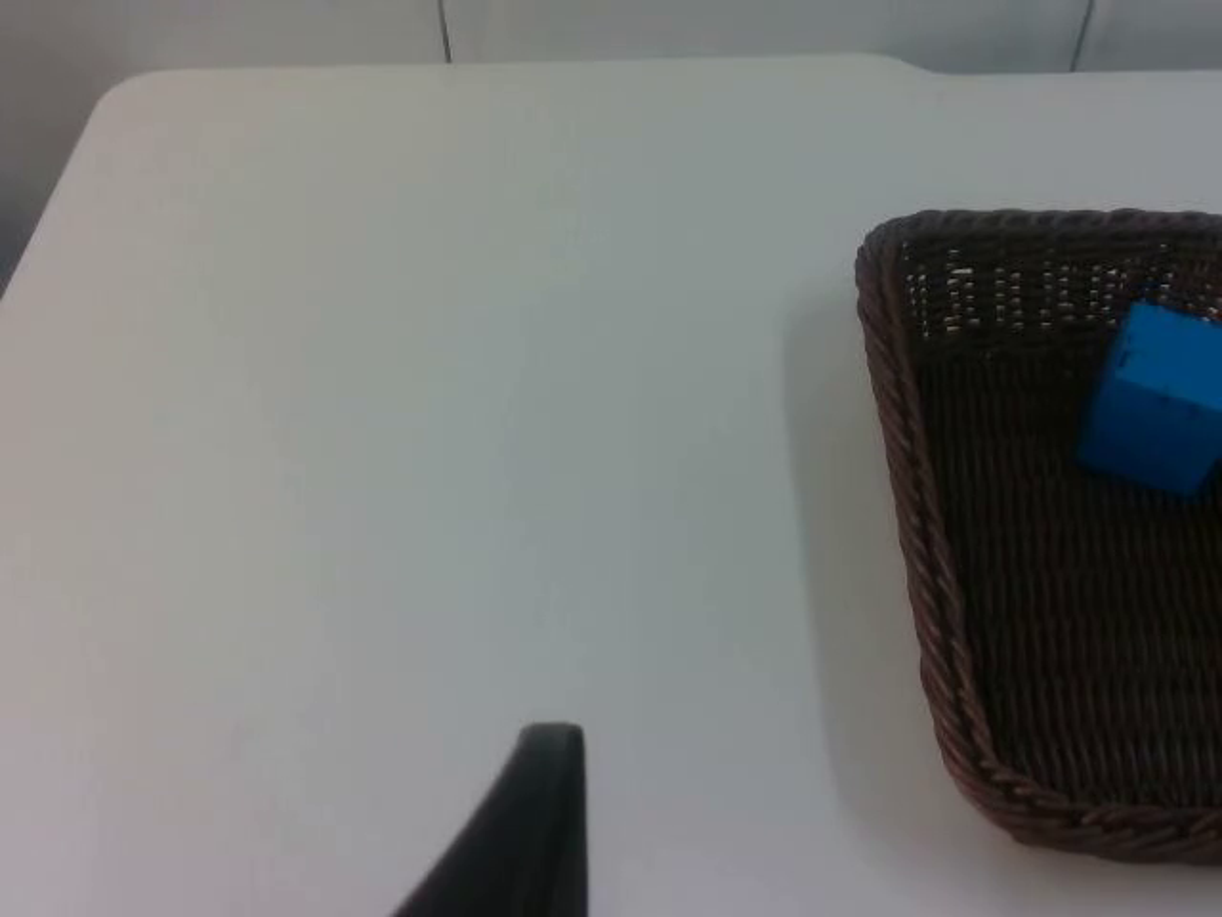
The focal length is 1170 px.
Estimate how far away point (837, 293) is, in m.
0.595
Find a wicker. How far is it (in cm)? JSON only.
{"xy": [1066, 583], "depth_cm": 46.8}
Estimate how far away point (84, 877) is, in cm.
40.3
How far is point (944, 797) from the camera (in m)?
0.418
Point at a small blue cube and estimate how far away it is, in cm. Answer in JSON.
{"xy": [1152, 434], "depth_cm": 47.1}
